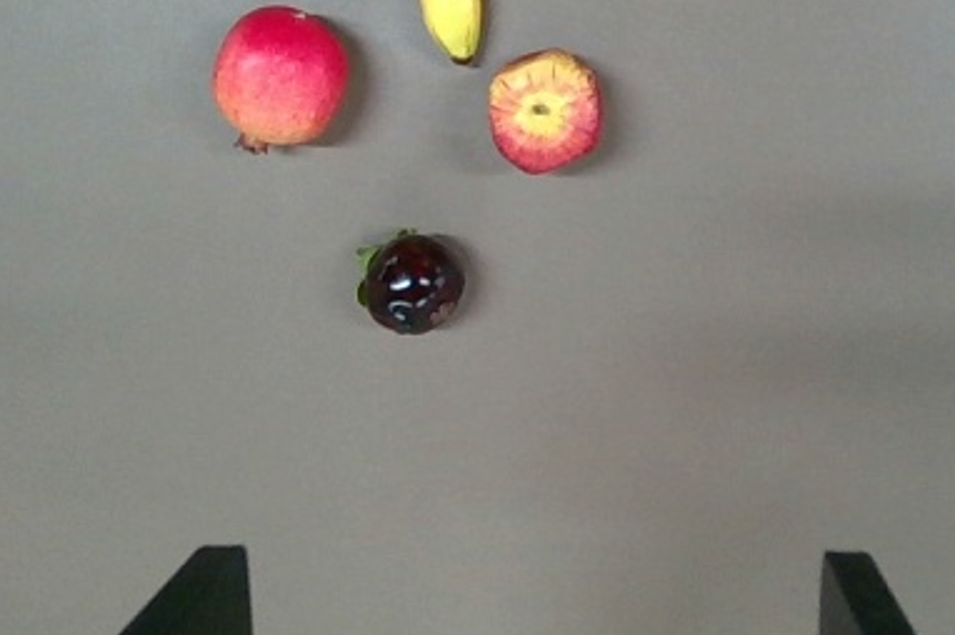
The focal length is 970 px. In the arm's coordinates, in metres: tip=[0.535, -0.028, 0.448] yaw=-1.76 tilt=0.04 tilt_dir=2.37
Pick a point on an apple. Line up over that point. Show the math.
Apple: at (541, 111)
Where the gripper would land: (596, 245)
Offset right in the picture ~ -0.028 m
Offset up in the picture ~ 0.085 m
Picture right, in the arm's axes = (cos(yaw), sin(yaw)) = (cos(-1.76), sin(-1.76)) = (-0.188, -0.982)
Picture up, in the arm's axes = (-sin(yaw), cos(yaw)) = (0.982, -0.188)
Move = offset right * picture right + offset up * picture up = -0.028 * (-0.188, -0.982) + 0.085 * (0.982, -0.188) = (0.089, 0.012) m
New position = tip + move = (0.535, -0.028) + (0.089, 0.012) = (0.624, -0.016) m
Distance to move = sqrt(0.089**2 + 0.012**2) = 0.090 m
Lined up already (within 0.02 m)? 0.090 >= 0.02, so no
